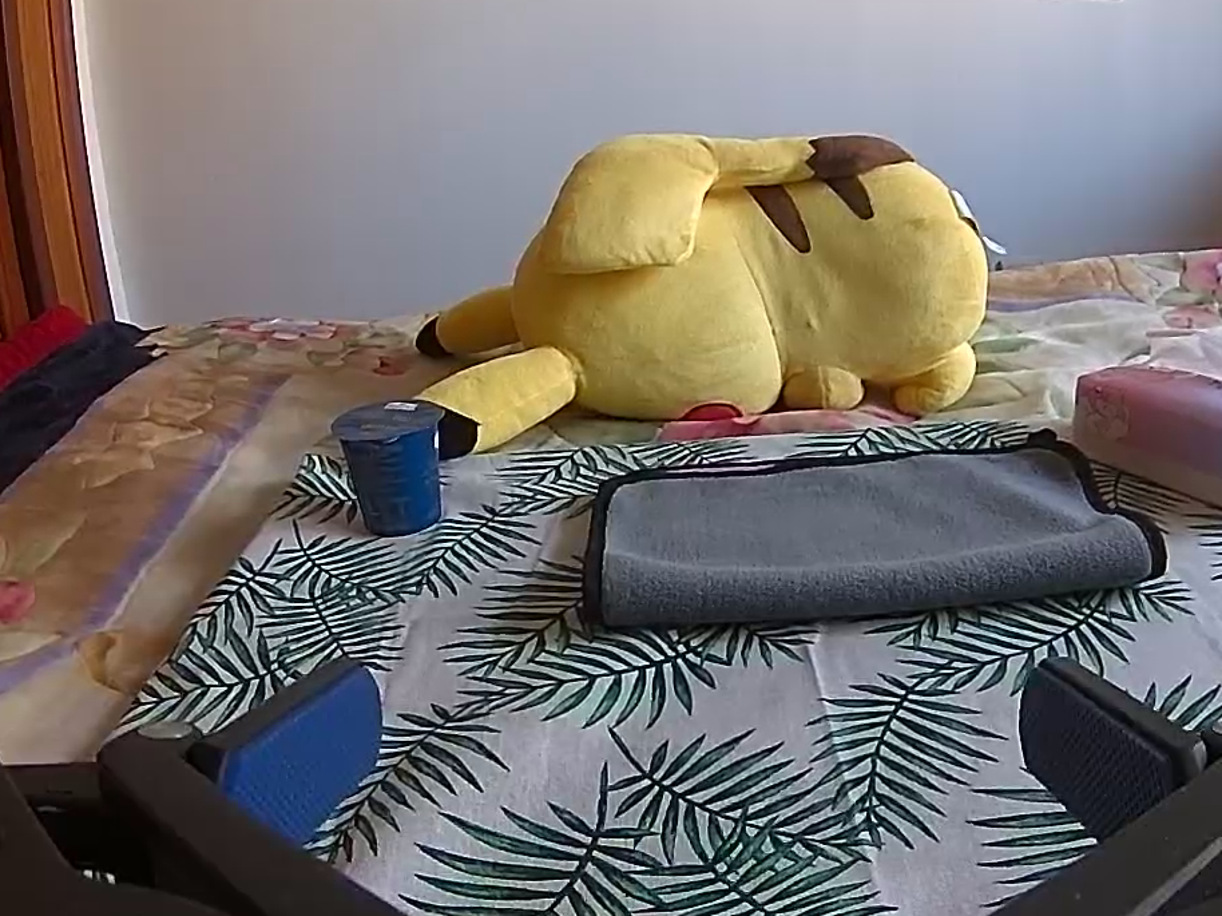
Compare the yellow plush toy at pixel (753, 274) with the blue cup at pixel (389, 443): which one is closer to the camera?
The blue cup.

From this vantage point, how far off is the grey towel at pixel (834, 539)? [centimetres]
~51.9 cm.

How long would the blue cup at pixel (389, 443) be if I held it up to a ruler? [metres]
~0.077 m.

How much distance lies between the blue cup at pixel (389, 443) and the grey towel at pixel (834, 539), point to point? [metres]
~0.253 m.

